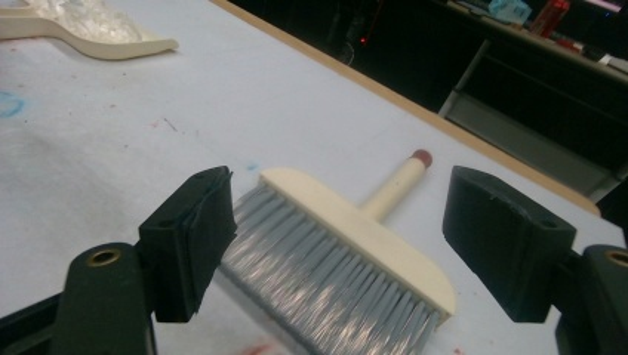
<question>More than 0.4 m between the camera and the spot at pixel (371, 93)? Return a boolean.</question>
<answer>true</answer>
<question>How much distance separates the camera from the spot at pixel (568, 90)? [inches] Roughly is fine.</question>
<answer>52</answer>
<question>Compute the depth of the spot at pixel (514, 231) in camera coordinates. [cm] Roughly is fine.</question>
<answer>7</answer>
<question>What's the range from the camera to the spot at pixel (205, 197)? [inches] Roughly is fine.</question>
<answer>3</answer>
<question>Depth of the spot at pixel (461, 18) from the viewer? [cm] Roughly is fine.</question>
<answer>101</answer>
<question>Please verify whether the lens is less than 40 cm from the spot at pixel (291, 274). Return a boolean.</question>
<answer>true</answer>
